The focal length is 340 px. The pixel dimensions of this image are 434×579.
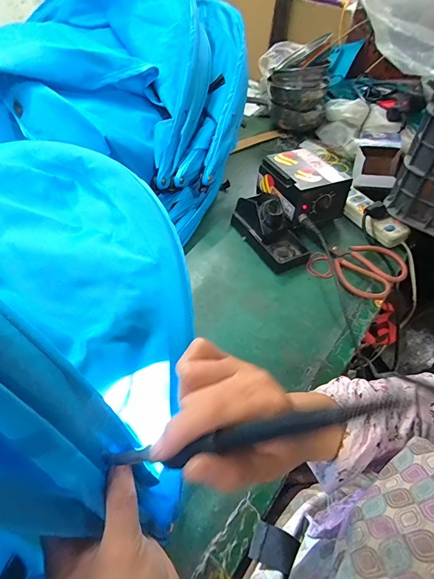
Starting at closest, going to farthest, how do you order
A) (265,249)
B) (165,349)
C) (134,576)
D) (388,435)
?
(134,576), (388,435), (165,349), (265,249)

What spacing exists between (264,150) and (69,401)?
712 mm

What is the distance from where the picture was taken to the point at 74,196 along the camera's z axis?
404mm

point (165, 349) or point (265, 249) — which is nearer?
point (165, 349)

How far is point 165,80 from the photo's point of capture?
1.812 feet

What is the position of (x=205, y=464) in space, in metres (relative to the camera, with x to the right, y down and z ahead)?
(-0.006, 0.095, 0.183)

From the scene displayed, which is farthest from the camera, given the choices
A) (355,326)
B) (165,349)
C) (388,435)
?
(355,326)

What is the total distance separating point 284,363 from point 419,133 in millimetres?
384

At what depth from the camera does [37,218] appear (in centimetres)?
35.5

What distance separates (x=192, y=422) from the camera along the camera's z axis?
188 millimetres

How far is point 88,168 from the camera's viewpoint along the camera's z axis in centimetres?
40.6

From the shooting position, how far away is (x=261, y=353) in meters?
0.47

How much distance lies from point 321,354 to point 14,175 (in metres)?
0.44

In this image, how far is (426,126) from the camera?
0.47m

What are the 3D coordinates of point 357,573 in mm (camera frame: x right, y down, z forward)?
(85, 172, 203)

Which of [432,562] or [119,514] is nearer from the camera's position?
[432,562]

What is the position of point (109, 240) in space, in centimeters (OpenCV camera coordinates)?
(-11.7, -5.3, 36.2)

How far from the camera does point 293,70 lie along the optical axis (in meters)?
0.70

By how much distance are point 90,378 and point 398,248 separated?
1.778 ft

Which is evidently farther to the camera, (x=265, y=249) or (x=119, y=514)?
(x=265, y=249)

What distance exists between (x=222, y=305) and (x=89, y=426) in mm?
301

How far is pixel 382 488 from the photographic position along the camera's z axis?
0.802ft

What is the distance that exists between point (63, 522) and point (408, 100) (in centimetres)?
81.3
